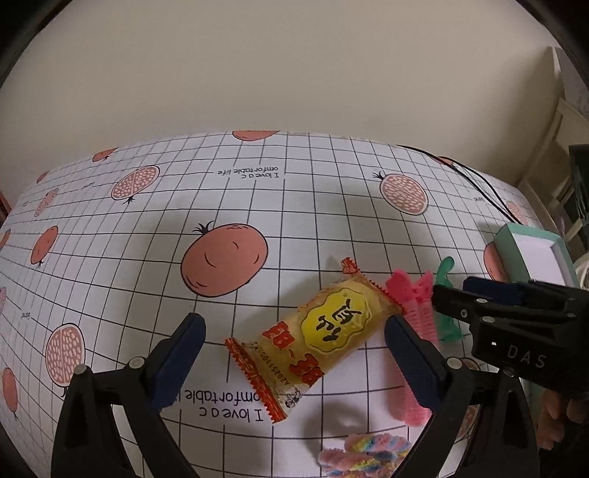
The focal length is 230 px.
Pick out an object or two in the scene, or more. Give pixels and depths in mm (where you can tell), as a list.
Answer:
- yellow snack packet (324,342): 107 mm
- green plastic clip (445,272): 134 mm
- pink comb-like clip (412,302): 124 mm
- pastel fuzzy band (364,452)

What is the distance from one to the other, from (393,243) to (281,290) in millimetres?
101

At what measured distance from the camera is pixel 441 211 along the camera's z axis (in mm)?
204

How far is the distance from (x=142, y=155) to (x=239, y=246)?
0.752 ft

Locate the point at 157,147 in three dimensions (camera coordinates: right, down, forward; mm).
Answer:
(-194, -146, 256)

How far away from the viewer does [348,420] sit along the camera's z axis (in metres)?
0.101

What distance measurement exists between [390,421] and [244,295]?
127 millimetres

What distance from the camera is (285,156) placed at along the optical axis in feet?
0.787

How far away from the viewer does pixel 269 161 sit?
23.3cm

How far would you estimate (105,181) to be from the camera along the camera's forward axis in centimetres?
21.6

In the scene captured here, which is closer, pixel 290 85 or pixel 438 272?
pixel 438 272

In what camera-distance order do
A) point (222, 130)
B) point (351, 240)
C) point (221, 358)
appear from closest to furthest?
1. point (221, 358)
2. point (351, 240)
3. point (222, 130)

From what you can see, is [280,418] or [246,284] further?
[246,284]

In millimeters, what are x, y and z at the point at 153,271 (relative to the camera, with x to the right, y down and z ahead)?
(-108, 16, 150)

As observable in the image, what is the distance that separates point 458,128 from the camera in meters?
0.255

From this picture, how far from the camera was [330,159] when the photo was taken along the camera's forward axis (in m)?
0.240

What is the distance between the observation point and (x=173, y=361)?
0.071 metres

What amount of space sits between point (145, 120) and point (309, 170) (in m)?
0.270
